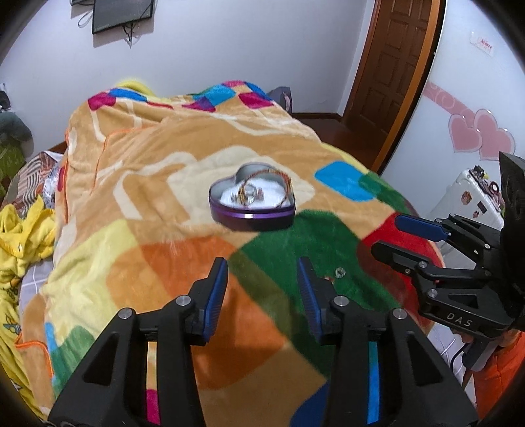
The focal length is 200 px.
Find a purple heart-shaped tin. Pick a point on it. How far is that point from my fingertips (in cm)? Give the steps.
Where the fingertips would meet: at (262, 264), depth ≈ 13.1 cm
Purple heart-shaped tin: at (252, 205), depth ≈ 23.0 cm
Forward = object depth - fingertip depth = 23.0 - 13.1 = 9.9 cm
Right of the fingertips ≈ -1.2 cm
Down from the fingertips ≈ -4.3 cm
Total distance = √(forward² + right² + down²) = √(9.9² + (-1.2)² + (-4.3)²) = 10.9 cm
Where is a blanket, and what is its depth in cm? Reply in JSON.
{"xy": [138, 184], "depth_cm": 24.3}
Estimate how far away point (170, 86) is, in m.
1.11
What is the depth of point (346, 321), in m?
0.06
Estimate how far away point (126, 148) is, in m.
0.36
